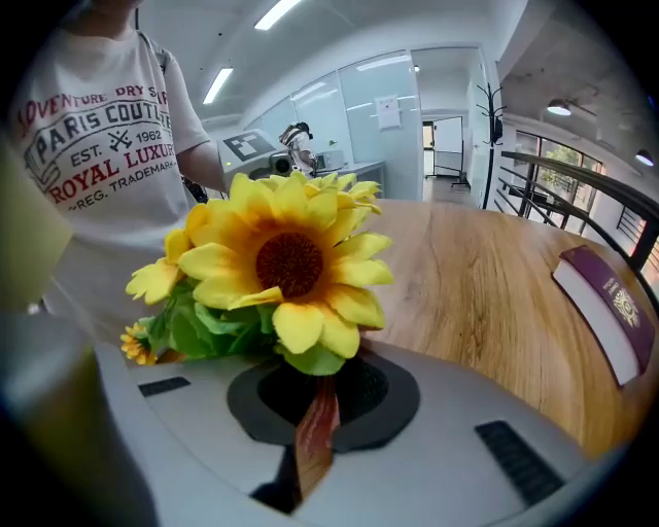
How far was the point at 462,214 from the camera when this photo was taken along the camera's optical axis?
323 millimetres

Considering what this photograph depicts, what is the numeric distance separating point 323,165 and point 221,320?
1975mm

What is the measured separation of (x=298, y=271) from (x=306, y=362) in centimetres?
5.2

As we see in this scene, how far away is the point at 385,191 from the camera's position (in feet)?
7.714

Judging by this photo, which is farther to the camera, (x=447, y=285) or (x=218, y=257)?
(x=447, y=285)

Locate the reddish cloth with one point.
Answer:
(314,426)

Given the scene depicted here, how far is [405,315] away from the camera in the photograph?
16.8 cm

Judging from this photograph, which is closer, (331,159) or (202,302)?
(202,302)

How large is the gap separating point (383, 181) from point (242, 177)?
8.690 ft

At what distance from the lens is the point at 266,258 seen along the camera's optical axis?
0.094 meters

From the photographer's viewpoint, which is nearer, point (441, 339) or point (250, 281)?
point (250, 281)

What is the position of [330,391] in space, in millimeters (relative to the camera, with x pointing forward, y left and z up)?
(86, 0, -87)

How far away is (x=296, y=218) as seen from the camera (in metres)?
0.094

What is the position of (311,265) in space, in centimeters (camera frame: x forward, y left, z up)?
(9.6, 1.1, -0.3)

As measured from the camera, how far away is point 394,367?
2.42 inches

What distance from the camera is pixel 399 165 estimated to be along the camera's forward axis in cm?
197.8

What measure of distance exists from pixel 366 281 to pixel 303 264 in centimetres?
3.9

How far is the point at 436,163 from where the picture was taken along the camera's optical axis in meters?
3.308
